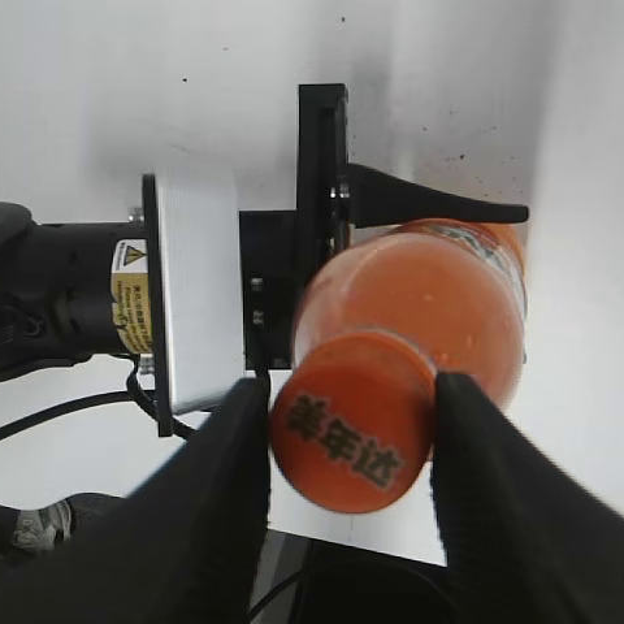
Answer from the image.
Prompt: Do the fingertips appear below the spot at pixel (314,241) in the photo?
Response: Yes.

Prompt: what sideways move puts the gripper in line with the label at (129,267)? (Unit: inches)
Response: 3.1 inches to the left.

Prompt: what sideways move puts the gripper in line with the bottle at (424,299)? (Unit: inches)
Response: 0.6 inches to the right.

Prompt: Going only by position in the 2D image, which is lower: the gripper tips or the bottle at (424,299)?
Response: The gripper tips.

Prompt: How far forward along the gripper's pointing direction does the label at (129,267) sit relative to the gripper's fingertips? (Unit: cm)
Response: 11.3 centimeters.

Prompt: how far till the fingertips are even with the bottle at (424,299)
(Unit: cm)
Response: 2.2 centimeters.

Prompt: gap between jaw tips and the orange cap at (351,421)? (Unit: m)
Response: 0.016 meters.

